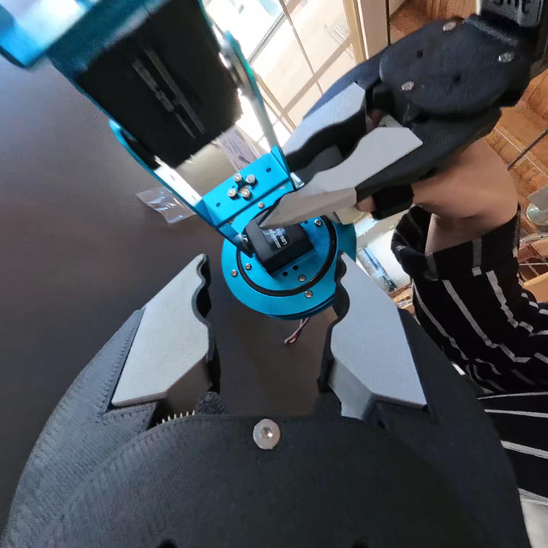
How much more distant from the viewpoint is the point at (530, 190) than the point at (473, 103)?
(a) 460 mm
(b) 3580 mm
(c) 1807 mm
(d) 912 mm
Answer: b
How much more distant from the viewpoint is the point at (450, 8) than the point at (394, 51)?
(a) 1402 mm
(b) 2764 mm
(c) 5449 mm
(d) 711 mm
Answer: b
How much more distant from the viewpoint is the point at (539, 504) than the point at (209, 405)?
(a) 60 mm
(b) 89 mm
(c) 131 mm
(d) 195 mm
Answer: c
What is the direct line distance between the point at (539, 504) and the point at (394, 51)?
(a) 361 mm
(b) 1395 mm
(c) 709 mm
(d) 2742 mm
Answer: a
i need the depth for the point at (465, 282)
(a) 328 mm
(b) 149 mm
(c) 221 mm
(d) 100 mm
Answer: c
